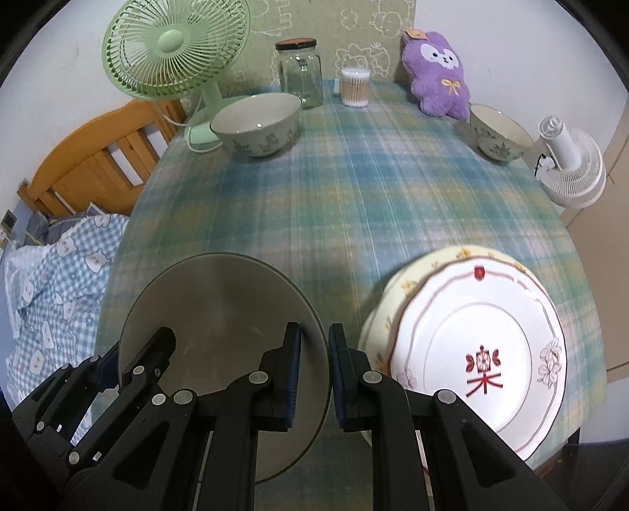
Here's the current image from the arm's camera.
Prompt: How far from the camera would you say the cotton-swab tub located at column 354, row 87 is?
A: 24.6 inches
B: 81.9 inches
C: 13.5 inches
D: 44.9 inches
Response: C

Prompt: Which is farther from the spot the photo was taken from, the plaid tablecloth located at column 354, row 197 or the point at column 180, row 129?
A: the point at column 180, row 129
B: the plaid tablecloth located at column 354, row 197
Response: A

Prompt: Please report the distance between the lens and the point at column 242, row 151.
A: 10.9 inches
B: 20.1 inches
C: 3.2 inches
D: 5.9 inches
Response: A

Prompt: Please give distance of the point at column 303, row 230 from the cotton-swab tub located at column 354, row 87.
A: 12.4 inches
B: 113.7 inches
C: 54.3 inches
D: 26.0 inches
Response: A

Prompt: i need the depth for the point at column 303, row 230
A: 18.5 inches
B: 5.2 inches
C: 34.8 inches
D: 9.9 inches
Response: D

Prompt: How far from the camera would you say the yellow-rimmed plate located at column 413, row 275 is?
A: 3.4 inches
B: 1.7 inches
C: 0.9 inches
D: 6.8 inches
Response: D

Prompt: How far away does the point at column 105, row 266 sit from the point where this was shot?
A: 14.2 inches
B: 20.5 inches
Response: B

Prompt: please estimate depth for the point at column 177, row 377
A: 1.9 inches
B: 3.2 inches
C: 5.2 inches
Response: C

